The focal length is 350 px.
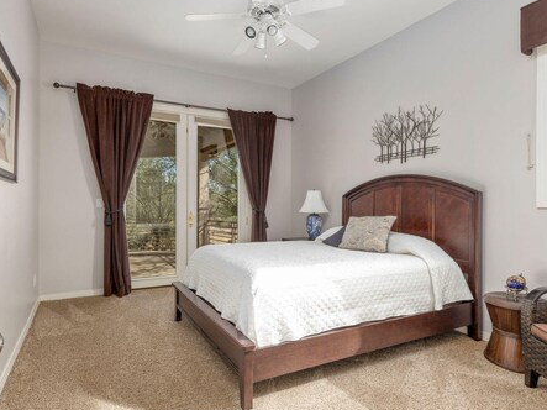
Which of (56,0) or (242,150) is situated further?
(242,150)

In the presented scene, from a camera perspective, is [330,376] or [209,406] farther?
[330,376]

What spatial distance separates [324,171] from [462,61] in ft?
6.93

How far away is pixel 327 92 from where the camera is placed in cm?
487

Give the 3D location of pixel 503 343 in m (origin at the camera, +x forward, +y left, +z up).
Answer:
(2.50, -1.57, -0.95)

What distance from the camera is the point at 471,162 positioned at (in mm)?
3147

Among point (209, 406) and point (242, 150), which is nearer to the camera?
point (209, 406)

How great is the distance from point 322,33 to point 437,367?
10.9 ft

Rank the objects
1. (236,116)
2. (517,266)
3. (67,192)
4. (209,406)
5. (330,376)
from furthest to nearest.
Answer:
(236,116), (67,192), (517,266), (330,376), (209,406)

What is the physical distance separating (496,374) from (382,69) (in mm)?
3113

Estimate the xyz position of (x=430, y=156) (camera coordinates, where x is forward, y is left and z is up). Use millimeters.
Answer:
(3489, -1505, 471)

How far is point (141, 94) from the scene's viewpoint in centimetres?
427

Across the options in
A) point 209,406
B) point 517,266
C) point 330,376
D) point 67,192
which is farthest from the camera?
point 67,192

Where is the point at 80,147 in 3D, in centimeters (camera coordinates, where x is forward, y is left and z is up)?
(408, 232, 69)

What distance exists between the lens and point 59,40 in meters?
3.87

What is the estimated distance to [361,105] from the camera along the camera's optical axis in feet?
14.1

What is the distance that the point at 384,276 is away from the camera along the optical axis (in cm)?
258

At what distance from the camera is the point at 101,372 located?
2.27 metres

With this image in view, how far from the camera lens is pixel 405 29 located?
12.3 feet

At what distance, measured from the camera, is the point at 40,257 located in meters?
3.82

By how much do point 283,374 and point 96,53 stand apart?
4.15 meters

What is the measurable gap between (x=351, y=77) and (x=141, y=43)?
256cm

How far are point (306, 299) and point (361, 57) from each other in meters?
3.28
